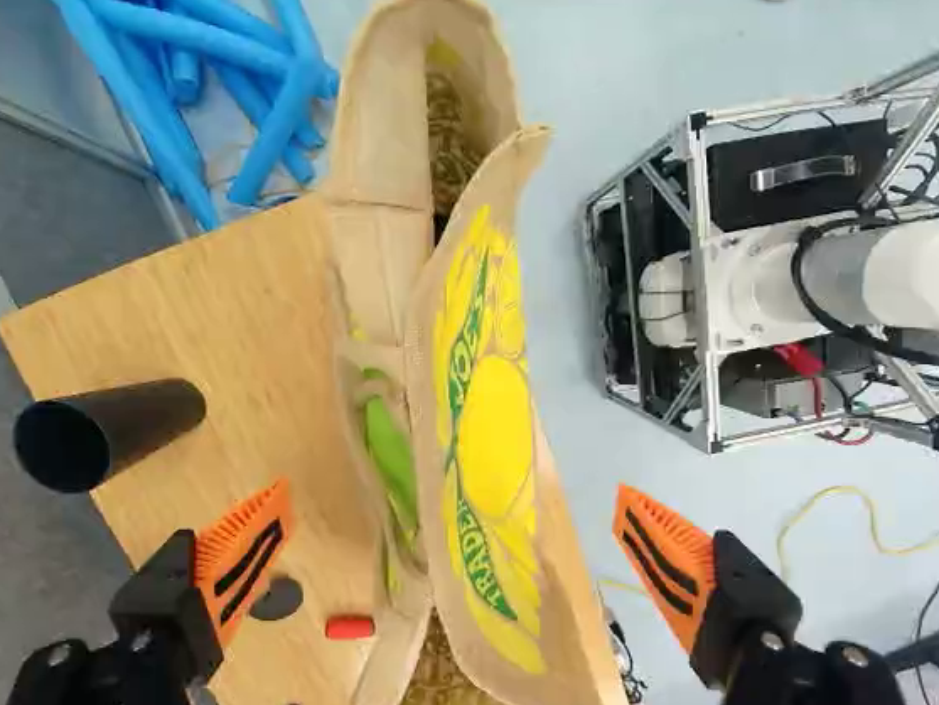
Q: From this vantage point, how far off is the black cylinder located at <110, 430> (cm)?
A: 35.3cm
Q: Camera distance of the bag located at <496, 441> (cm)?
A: 41.5cm
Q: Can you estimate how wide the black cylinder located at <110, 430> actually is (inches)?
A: 3.1in
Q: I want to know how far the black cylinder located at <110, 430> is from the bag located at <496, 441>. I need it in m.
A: 0.353m
